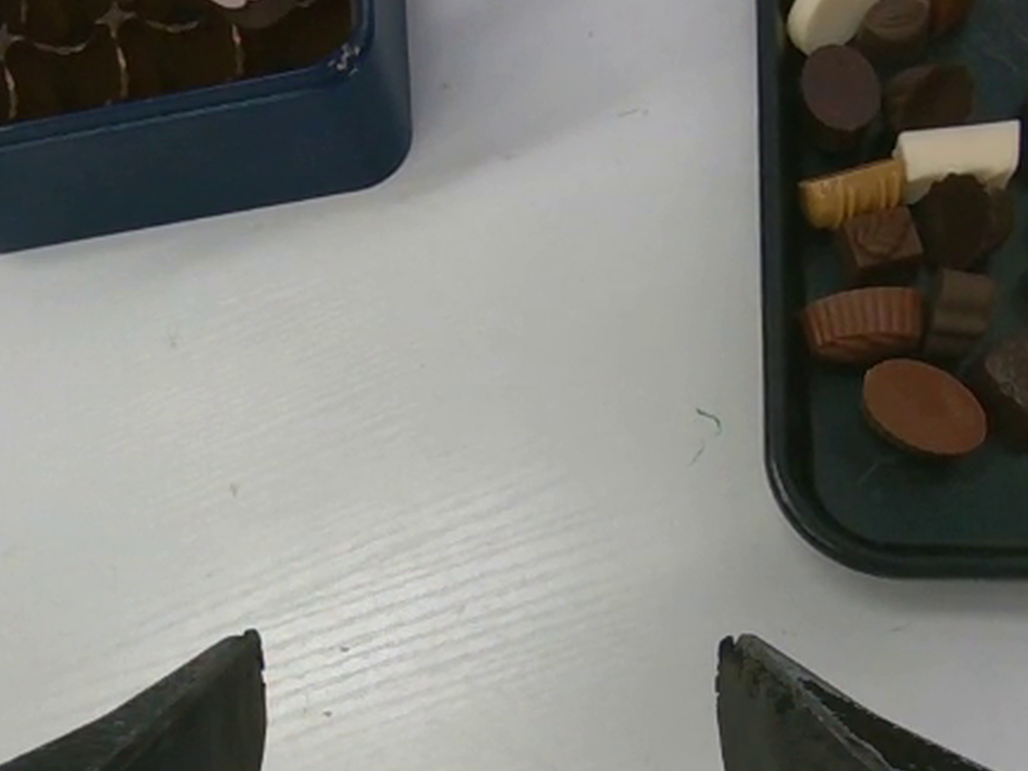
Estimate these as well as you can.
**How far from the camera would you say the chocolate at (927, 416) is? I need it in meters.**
From the viewpoint of this photo, the chocolate at (927, 416) is 0.298 m away.

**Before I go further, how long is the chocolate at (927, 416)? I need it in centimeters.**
From one end to the other, the chocolate at (927, 416) is roughly 3.8 cm.

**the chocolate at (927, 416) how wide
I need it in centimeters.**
From the image, the width of the chocolate at (927, 416) is estimated at 2.6 cm.

